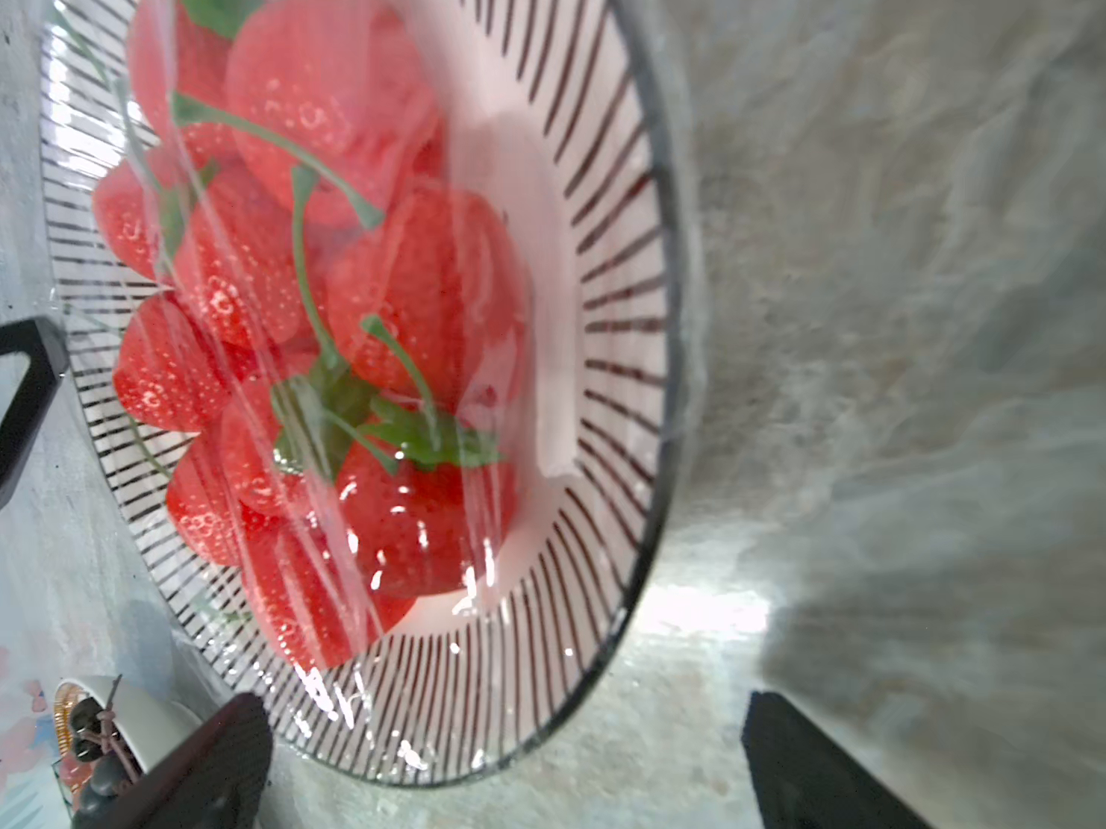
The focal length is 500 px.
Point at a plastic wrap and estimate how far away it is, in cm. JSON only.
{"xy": [361, 335], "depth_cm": 10.1}
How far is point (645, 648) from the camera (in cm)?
12.3
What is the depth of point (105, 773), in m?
0.242
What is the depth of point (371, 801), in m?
0.203
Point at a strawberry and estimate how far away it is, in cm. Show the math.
Location: (216, 524)
Endpoints: (181, 458), (243, 548)
Apparent size = sqrt((243 - 181)**2 + (548 - 458)**2) = 109 px
True size ~ 3.1 cm
Depth = focal length * true size / apparent size = 500 * 3.1 / 109 = 14.2 cm
